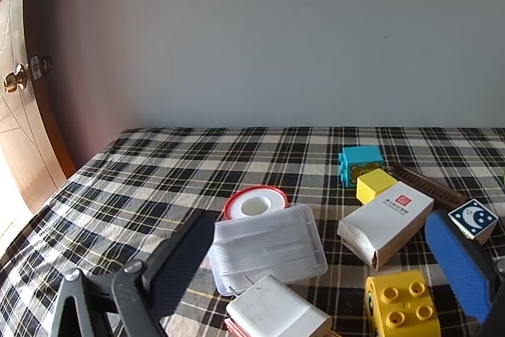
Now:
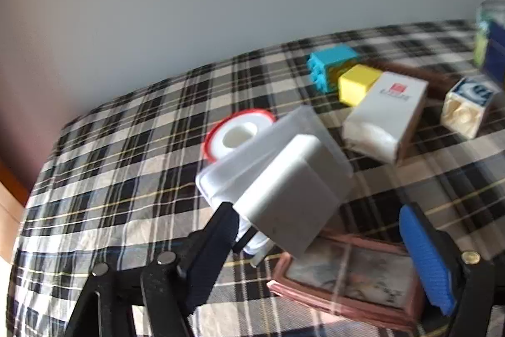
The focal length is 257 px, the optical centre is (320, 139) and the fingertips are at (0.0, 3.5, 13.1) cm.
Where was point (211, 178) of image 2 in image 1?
[218, 230]
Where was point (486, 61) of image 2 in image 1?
out of view
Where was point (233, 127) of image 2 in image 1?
[254, 196]
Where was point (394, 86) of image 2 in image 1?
[400, 197]
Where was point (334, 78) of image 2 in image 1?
[355, 176]
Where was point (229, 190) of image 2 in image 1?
[227, 245]
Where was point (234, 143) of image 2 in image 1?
[248, 210]
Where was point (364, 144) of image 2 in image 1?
[351, 244]
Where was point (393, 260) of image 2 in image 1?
out of view
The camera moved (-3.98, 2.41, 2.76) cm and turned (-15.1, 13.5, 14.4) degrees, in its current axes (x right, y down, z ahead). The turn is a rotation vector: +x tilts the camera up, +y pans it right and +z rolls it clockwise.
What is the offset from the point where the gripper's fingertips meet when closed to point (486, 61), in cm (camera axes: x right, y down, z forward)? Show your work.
Same point in image 1: out of view, so can't triangulate
Depth ≈ 23.7 cm
Right of the camera ≈ 18.8 cm
Down from the camera ≈ -8.7 cm
From the fingertips = (right, down, depth) - fingertips = (18.8, -8.7, 23.7) - (0.0, 3.5, 13.1) = (18.8, -12.2, 10.6) cm
Would closing now pinch that exact spot? no
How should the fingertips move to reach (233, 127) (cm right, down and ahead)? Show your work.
Same point in image 1: (254, 196)
Lens distortion: small
With the camera's turn undone = (254, 196) rotated by (15.1, -13.5, -14.4) degrees = (197, 153)
Shift in x = 197 - 233 = -36 px
Pixels from centre = 197 - 320 = -123 px
Depth = (focal length · move right - pixels from centre · move ahead) / shift = (257 · (-3.98) - (-123) · 2.76) / (-36) = (-1022.86 - (-339.48)) / (-36) = -683.38 / (-36) = 19.0 cm
Right of the camera ≈ -6.6 cm
Down from the camera ≈ -0.9 cm
From the fingertips = (right, down, depth) - fingertips = (-6.6, -0.9, 19.0) - (0.0, 3.5, 13.1) = (-6.6, -4.4, 5.9) cm
Would closing now pinch that exact spot? no
